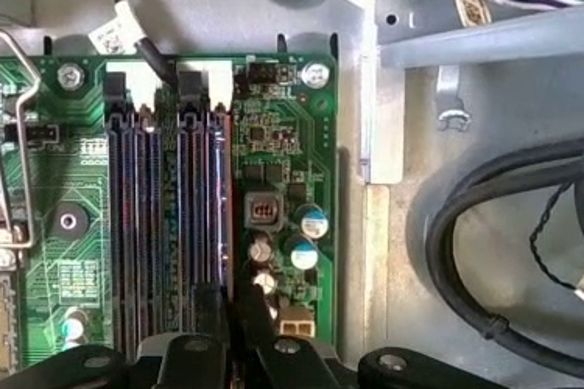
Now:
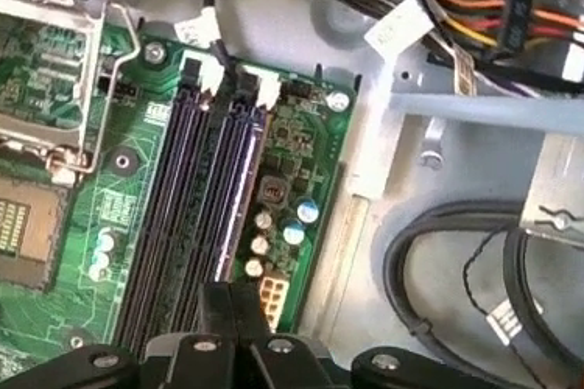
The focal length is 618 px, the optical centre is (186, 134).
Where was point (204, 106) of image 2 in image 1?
[148, 127]
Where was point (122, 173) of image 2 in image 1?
[72, 235]
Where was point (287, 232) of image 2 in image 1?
[295, 256]
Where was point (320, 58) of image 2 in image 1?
[279, 27]
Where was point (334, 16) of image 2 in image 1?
out of view
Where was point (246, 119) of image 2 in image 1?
[204, 129]
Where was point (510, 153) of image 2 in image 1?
[550, 81]
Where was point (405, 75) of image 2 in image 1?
[391, 19]
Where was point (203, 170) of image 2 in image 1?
[170, 205]
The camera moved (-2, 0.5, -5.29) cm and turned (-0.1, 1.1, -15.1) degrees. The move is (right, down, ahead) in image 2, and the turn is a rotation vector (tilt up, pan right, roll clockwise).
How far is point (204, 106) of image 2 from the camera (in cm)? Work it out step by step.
In image 1: (148, 127)
Lens distortion: small
Corrected for the turn = (148, 127) rotated by (0.1, -1.1, 15.1) degrees = (139, 115)
Parallax in x = 139 - 204 = -65 px
Pixels from centre = 139 - 186 = -47 px
Depth = (focal length × move right - pixels from centre × move ahead) / parallax = (618 × (-2) - (-47) × (-5.29)) / (-65) = (-1236 - 248.63) / (-65) = -1484.63 / (-65) = 22.8 cm
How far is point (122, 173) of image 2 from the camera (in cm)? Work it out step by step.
In image 1: (72, 235)
Lens distortion: small
Corrected for the turn = (72, 235) rotated by (0.1, -1.1, 15.1) degrees = (37, 199)
Parallax in x = 37 - 122 = -85 px
Pixels from centre = 37 - 186 = -149 px
Depth = (focal length × move right - pixels from centre × move ahead) / parallax = (618 × (-2) - (-149) × (-5.29)) / (-85) = (-1236 - 788.21) / (-85) = -2024.21 / (-85) = 23.8 cm
